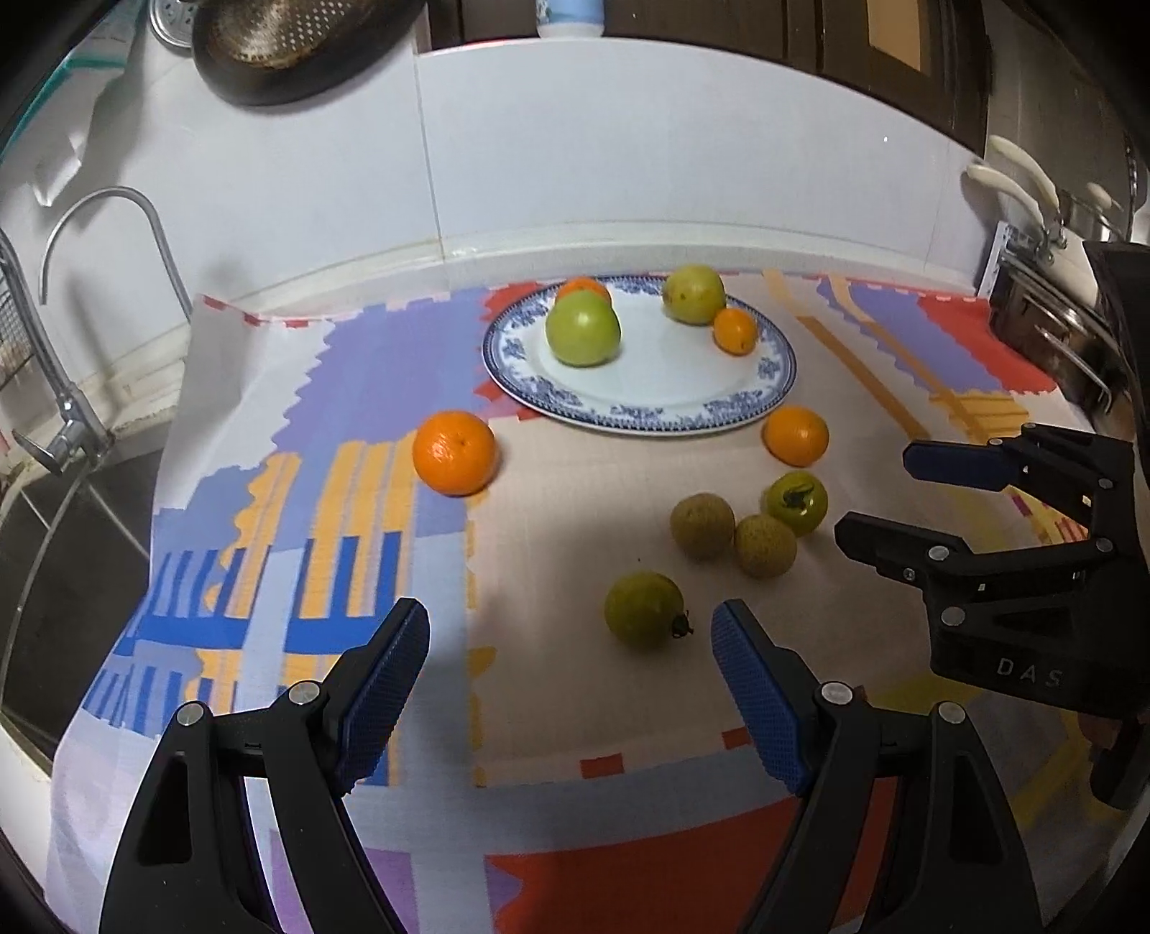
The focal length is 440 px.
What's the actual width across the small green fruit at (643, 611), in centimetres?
roughly 2.8 centimetres

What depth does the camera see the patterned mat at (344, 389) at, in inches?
roughly 11.3 inches

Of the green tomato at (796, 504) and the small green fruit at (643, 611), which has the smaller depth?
the small green fruit

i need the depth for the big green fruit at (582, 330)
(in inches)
roughly 9.9 inches

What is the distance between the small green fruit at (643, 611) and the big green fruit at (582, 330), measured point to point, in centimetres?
roughly 17.5 centimetres

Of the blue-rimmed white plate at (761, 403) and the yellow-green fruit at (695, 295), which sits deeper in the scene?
the yellow-green fruit

